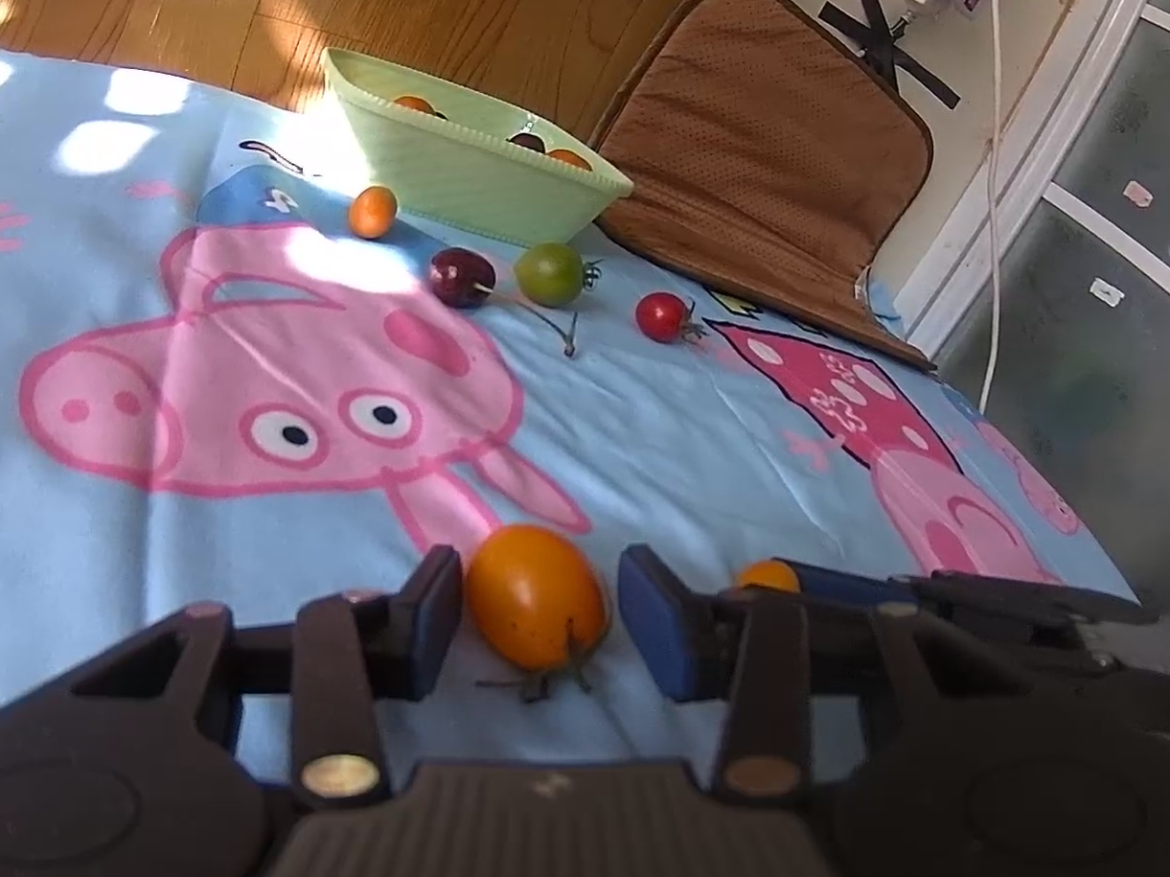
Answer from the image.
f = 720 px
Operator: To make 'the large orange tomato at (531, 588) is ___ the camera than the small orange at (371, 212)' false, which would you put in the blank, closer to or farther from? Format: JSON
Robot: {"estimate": "farther from"}
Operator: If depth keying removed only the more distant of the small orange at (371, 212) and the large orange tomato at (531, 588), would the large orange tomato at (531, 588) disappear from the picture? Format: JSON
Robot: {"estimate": "no"}
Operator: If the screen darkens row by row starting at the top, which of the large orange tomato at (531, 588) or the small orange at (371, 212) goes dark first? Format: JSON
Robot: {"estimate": "the small orange"}
